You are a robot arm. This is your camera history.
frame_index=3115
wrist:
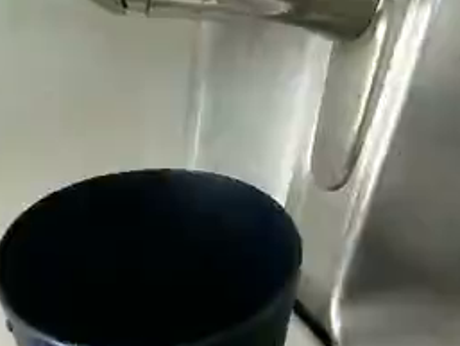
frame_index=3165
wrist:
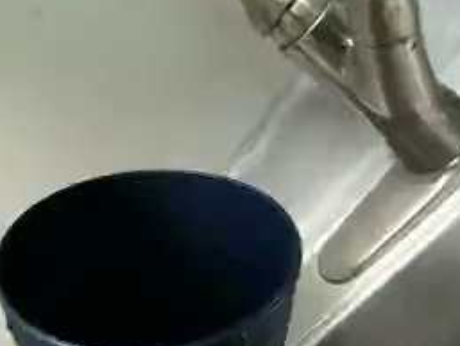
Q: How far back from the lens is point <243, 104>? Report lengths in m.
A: 0.423
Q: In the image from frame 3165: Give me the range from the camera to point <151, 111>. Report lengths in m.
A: 0.406
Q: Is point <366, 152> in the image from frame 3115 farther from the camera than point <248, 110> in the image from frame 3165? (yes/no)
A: No
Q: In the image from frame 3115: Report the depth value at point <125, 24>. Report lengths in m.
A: 0.388
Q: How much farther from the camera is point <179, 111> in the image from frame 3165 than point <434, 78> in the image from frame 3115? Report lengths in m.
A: 0.093
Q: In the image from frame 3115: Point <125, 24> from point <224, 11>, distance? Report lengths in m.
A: 0.120
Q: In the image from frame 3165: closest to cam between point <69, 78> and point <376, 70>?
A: point <376, 70>
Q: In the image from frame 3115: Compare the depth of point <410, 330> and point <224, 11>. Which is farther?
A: point <410, 330>
